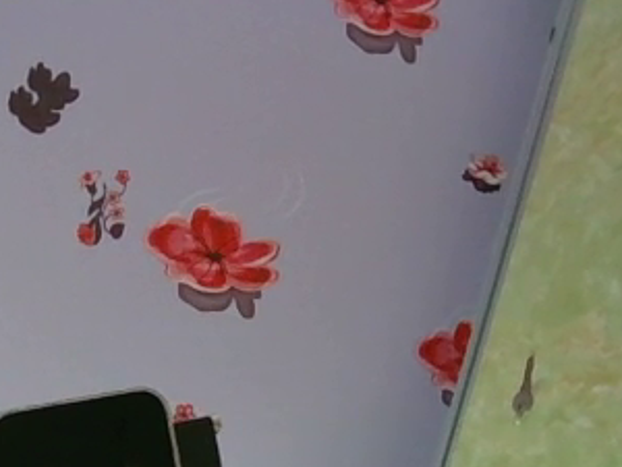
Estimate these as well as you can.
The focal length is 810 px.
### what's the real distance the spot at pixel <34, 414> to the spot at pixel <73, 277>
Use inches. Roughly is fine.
About 20 inches.

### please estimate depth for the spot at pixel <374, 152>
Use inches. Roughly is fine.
About 30 inches.

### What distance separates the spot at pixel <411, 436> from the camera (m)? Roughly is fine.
About 0.77 meters.

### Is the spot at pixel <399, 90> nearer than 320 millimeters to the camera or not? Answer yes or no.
No.

